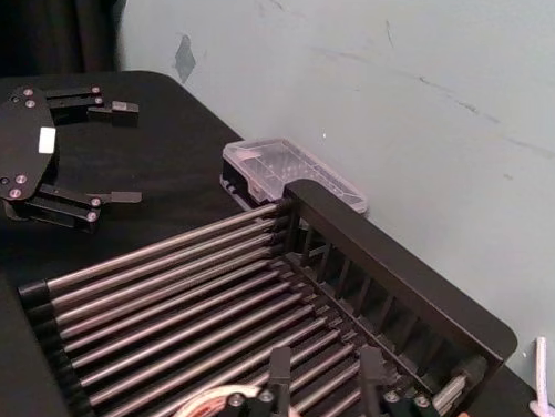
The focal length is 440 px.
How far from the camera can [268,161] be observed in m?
0.486

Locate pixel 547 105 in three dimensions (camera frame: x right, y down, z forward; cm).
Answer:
(18.7, -7.1, 28.9)

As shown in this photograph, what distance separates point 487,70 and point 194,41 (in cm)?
50.9

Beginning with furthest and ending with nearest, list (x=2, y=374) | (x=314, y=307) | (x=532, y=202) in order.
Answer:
(x=314, y=307) → (x=532, y=202) → (x=2, y=374)

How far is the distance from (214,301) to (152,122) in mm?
366

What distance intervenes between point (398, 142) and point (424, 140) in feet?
0.102

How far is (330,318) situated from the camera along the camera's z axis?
1.171 feet

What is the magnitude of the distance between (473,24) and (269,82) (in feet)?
0.941

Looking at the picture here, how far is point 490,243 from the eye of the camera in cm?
34.8

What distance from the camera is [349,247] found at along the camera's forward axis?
1.080 feet

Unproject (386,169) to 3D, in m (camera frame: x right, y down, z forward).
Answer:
(0.108, -0.039, 0.428)

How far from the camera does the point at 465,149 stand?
349mm

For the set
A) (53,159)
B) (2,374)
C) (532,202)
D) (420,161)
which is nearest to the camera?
(2,374)

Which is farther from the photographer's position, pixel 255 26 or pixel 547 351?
pixel 255 26

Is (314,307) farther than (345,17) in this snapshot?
No

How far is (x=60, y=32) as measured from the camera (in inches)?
34.91

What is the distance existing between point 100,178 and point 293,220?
9.83 inches

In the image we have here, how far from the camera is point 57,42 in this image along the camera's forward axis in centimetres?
89.7

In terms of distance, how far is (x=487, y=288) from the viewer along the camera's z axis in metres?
0.359

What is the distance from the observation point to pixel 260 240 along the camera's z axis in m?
0.381

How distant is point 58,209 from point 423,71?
29.8 cm

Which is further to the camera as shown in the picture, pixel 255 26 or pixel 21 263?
pixel 255 26

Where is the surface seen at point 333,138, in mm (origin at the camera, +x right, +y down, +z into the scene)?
(63, -77, 484)
